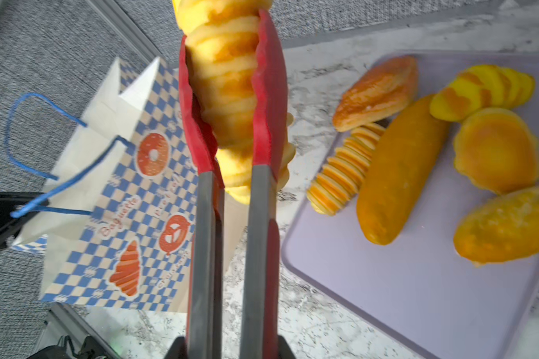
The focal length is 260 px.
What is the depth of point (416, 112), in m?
0.35
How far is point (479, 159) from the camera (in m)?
0.30
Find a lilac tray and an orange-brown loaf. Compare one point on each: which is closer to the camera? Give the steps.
Lilac tray: pixel (453, 310), depth ≈ 30.3 cm
Orange-brown loaf: pixel (382, 93), depth ≈ 38.1 cm
Depths: 30.3 < 38.1
Closer: lilac tray
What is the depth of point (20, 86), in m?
0.64
